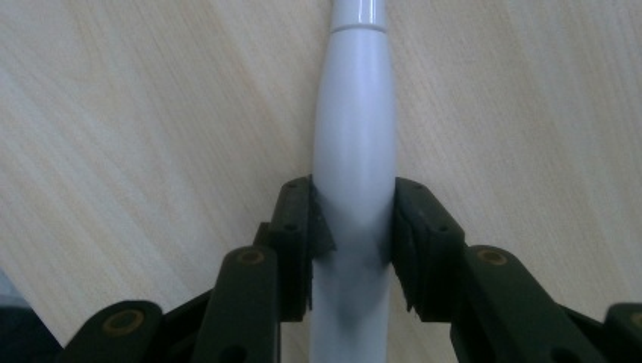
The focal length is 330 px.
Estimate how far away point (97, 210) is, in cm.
13.4
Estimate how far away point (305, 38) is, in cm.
12.3
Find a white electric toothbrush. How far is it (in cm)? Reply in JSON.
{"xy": [356, 152], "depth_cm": 8.7}
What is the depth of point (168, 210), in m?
0.14
